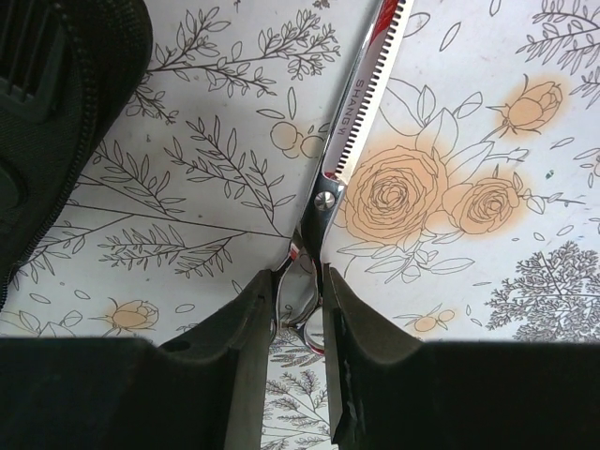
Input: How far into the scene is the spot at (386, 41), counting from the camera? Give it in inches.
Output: 4.3 in.
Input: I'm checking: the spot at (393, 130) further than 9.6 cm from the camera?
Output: Yes.
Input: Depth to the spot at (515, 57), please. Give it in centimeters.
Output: I'd say 11.7 cm.
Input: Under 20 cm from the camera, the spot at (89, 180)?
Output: Yes.
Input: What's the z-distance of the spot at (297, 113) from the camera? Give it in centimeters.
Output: Depth: 11.8 cm.
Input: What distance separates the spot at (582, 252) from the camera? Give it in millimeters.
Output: I'd estimate 170 mm.
